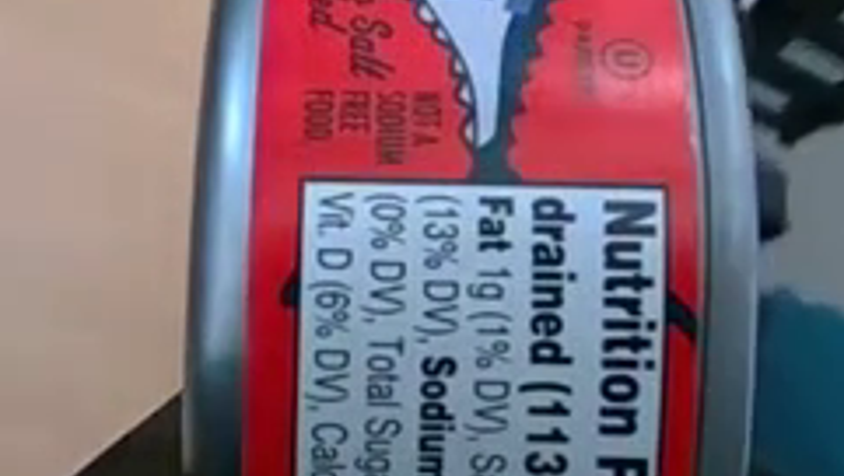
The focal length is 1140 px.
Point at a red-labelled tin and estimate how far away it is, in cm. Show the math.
Location: (474, 271)
Edge pixels: (192, 305), (755, 330)
Apparent size = sqrt((755 - 192)^2 + (330 - 305)^2) = 564 px
Physical size ≈ 3.6 cm
Depth = focal length * physical size / apparent size = 1140 * 3.6 / 564 = 7.3 cm
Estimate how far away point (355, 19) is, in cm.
7.6
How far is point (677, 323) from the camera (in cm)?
7.1
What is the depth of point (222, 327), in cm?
7.5
